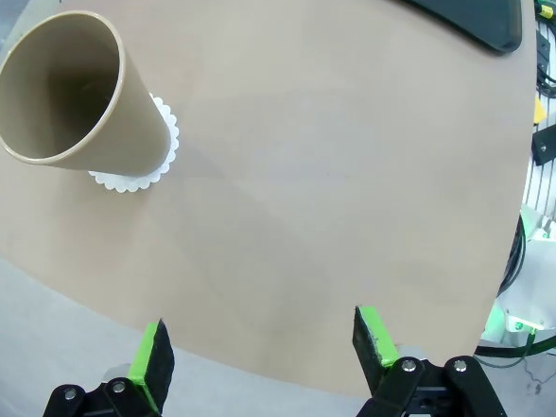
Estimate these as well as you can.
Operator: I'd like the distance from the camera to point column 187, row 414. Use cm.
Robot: Point column 187, row 414 sits about 103.4 cm away.
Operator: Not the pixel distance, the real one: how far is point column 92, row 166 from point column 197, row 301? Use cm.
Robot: roughly 15.7 cm
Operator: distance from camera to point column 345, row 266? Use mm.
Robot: Its depth is about 301 mm.
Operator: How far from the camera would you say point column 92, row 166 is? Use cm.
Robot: The depth is 16.5 cm.
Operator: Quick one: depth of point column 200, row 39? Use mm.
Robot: That's 292 mm.
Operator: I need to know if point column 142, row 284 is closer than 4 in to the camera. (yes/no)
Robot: no
